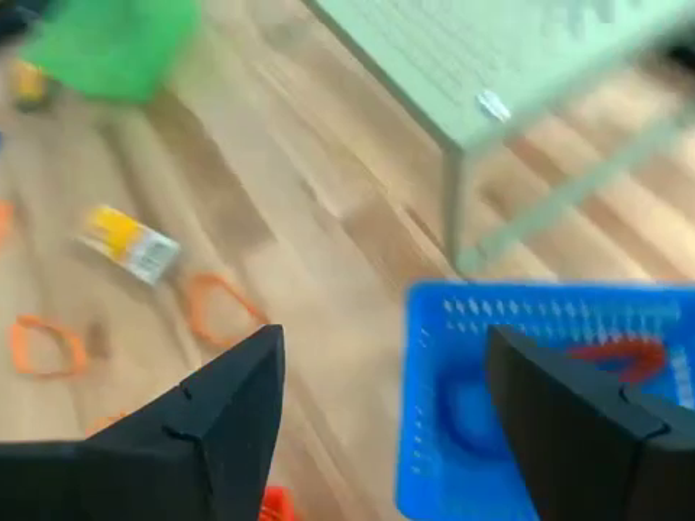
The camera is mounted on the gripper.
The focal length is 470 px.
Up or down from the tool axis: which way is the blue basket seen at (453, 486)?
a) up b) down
b
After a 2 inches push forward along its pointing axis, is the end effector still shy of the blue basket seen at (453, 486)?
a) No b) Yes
b
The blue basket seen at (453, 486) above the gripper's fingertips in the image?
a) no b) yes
a
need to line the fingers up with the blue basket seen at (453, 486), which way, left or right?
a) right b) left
a
